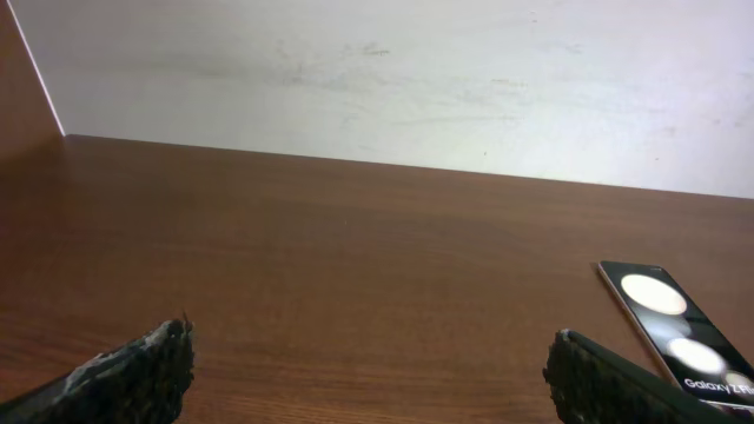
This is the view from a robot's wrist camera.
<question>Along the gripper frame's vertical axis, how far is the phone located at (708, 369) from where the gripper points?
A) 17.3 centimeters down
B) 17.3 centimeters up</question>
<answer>A)</answer>
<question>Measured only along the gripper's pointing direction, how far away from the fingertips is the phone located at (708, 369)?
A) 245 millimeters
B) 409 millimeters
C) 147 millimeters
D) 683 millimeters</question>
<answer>C)</answer>
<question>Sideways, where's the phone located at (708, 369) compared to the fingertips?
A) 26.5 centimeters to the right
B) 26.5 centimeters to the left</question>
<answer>A)</answer>
